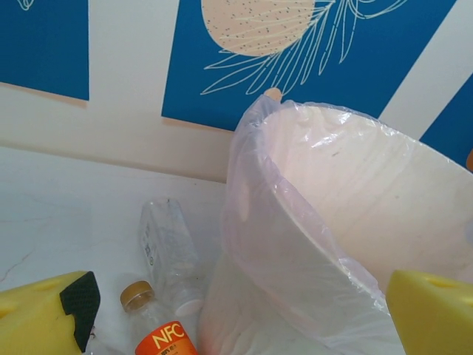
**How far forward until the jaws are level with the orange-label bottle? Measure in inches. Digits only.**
5.5

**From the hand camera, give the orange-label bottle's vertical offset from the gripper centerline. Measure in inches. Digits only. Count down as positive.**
+9.0

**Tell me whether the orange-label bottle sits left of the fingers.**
yes

